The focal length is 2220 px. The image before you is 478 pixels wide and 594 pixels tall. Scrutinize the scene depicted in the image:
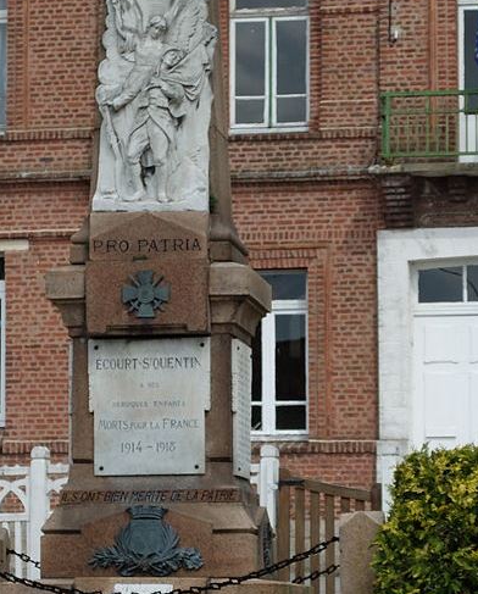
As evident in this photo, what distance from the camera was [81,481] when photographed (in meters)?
14.7

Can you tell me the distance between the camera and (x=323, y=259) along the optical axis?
25.8 metres

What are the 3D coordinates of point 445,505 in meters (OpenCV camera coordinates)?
(1.22, 1.23, 13.08)

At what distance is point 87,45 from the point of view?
86.8 ft

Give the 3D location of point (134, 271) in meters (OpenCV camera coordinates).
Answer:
(-0.70, -0.17, 14.78)

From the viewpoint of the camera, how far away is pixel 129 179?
15.0m

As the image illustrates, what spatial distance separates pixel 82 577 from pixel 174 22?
153 inches

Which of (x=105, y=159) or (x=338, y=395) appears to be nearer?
(x=105, y=159)

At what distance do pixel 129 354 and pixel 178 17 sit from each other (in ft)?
7.87

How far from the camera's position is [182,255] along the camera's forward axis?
14.7 meters

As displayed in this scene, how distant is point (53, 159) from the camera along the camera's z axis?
86.5ft

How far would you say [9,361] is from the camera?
85.9ft

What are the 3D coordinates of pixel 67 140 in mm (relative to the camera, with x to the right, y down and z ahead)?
(-2035, -1854, 26334)

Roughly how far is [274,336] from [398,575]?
42.1 ft

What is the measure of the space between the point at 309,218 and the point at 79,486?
11559mm

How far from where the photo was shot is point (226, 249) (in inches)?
588

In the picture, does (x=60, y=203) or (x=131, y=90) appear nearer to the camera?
(x=131, y=90)

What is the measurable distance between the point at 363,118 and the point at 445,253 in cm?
189

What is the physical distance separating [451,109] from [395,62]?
93 centimetres

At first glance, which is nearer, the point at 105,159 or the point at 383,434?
the point at 105,159

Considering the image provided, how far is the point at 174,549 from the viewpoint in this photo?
1428 cm
